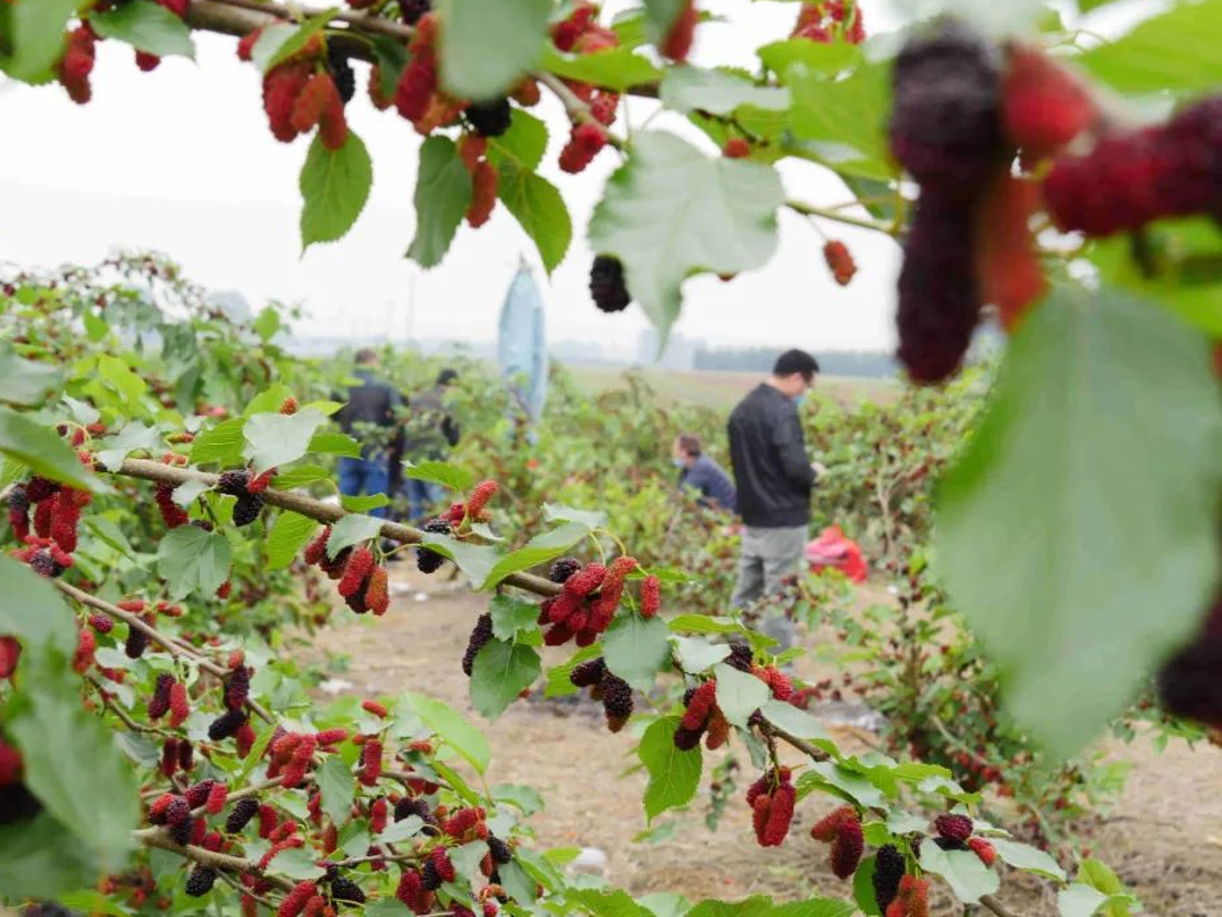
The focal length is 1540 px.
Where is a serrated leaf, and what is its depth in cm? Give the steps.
Position in the image: (66, 762)
Endpoints: (29, 658), (118, 866)
Span in the image = sqrt((118 - 29)^2 + (866 - 658)^2) = 226 px
True span: about 7.7 cm
Distance from the camera = focal length * true span / span in the image = 1540 * 7.7 / 226 = 52.5 cm
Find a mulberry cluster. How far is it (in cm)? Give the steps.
Position in the image: (307, 97)
Endpoints: (299, 50), (327, 148)
Span in the image = sqrt((327 - 299)^2 + (148 - 50)^2) = 102 px
True span: about 4.1 cm
Distance from the camera = focal length * true span / span in the image = 1540 * 4.1 / 102 = 61.9 cm
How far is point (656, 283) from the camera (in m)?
0.529
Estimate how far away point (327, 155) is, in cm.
65.0
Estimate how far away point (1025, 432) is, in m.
0.474
